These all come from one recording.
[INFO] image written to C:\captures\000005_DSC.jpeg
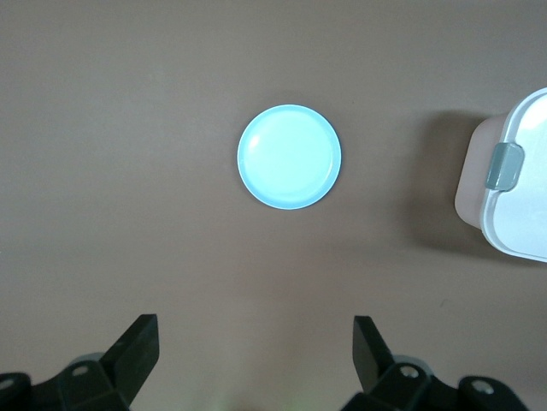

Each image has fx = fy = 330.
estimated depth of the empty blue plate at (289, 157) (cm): 60.4
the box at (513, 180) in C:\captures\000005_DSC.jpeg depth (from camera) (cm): 45.5
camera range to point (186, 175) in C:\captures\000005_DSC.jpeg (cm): 62.1
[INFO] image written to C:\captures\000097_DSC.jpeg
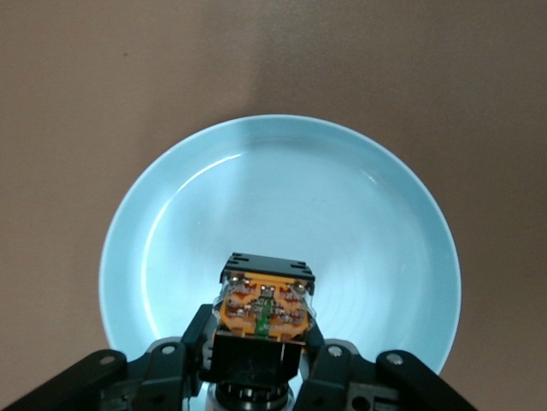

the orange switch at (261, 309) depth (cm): 12.1
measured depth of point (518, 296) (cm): 18.6
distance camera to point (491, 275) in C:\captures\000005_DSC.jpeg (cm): 63.4
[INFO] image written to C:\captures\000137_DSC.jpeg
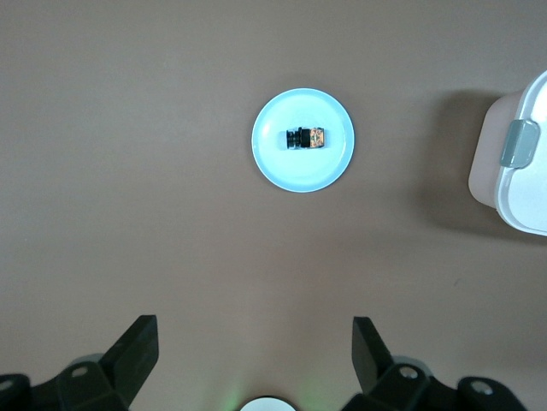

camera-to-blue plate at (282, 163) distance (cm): 62.2
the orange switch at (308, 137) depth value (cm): 58.6
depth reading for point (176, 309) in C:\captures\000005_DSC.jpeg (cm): 66.1
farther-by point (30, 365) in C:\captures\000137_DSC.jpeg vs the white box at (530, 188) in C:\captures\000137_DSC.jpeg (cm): 26.9
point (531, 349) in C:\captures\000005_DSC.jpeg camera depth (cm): 65.4
